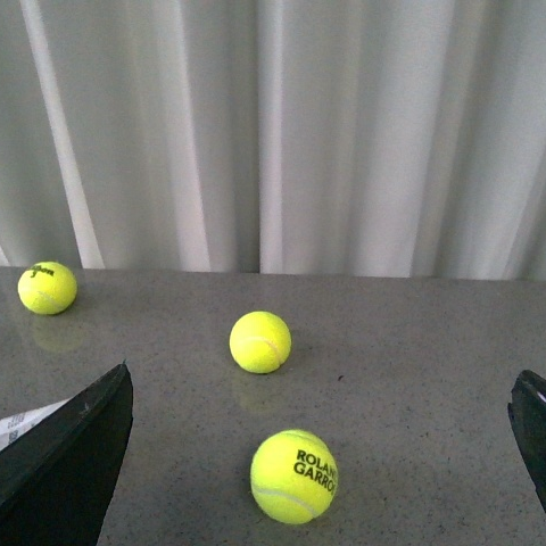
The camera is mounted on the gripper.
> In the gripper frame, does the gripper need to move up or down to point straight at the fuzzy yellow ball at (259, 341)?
Move down.
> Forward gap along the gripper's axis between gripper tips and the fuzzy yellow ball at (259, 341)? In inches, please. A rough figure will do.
The fuzzy yellow ball at (259, 341): 12 in.
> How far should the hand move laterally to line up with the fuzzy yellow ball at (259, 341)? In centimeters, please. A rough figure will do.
Probably 3 cm left.
